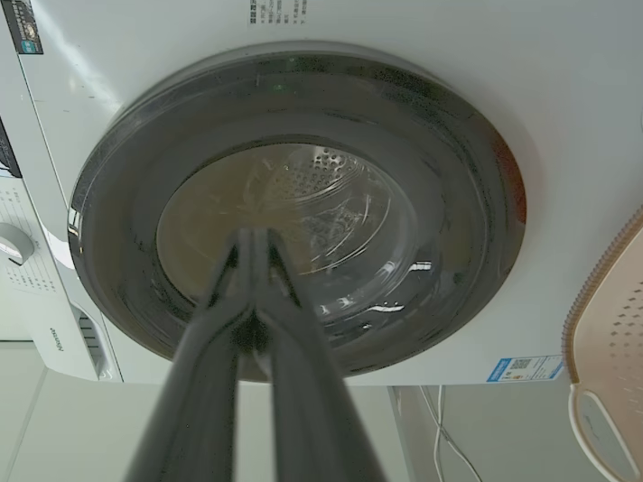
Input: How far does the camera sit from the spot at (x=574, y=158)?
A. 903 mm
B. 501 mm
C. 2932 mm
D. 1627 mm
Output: B. 501 mm
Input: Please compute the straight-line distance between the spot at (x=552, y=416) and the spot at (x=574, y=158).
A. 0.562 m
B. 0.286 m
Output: A. 0.562 m
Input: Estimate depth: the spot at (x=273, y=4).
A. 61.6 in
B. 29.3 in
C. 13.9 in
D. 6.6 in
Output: C. 13.9 in
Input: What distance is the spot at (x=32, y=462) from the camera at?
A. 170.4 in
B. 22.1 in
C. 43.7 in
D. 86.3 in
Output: C. 43.7 in
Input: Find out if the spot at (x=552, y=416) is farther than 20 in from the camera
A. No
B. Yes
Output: B. Yes
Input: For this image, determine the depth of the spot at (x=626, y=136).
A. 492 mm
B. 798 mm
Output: A. 492 mm
